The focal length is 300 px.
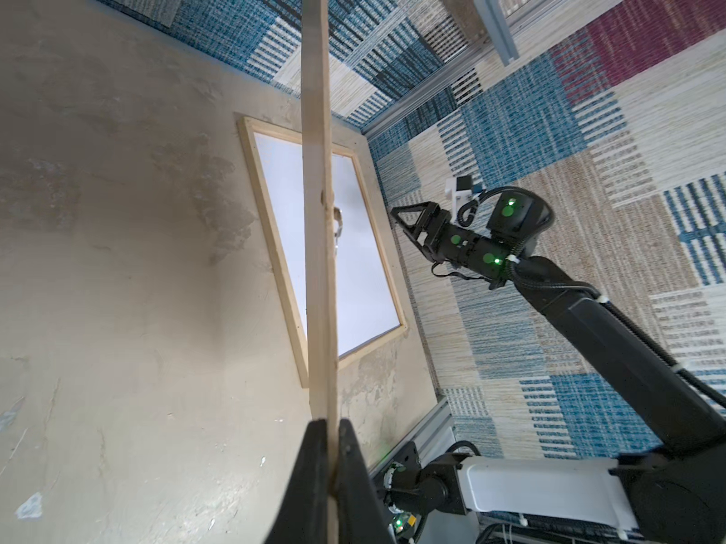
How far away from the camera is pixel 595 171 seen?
0.63 metres

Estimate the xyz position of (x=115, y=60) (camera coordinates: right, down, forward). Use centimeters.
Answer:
(-32.8, -26.2, 36.1)

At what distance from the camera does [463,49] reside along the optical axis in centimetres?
72.8

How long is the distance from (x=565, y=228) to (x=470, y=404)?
44.2cm

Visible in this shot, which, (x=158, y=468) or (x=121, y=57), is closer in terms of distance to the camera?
(x=158, y=468)

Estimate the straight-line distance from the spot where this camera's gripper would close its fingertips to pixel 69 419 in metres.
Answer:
0.31

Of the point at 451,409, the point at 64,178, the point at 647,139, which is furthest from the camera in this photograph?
the point at 451,409

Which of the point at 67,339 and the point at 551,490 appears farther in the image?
the point at 551,490

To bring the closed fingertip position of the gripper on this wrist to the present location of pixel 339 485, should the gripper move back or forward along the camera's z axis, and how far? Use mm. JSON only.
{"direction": "back", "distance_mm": 26}

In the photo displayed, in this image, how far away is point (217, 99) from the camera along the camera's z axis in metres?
0.48

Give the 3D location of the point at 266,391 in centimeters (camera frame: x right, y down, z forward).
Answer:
(-13.9, 15.8, 42.2)

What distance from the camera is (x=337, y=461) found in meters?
0.08

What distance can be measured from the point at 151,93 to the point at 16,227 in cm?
24.2

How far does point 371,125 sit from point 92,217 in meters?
0.74

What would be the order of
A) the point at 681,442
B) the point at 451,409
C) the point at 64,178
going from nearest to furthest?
the point at 64,178
the point at 681,442
the point at 451,409

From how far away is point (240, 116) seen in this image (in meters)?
0.51

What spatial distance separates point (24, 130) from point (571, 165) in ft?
2.79

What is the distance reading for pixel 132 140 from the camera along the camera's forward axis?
0.35 metres

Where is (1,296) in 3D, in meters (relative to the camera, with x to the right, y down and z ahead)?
(-0.321, 0.021, 0.236)

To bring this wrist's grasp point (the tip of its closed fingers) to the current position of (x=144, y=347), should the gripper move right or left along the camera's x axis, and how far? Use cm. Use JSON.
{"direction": "left", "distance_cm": 23.1}

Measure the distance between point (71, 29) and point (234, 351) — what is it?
0.43 meters

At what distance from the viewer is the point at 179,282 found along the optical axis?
36.2 centimetres

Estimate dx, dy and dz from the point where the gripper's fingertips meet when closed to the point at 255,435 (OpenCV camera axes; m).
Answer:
(-0.133, 0.154, 0.300)

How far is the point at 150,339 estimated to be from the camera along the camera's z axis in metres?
0.32

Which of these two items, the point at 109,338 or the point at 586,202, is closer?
the point at 109,338

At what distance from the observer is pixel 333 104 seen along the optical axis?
0.76 m

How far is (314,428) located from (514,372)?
76.2 centimetres
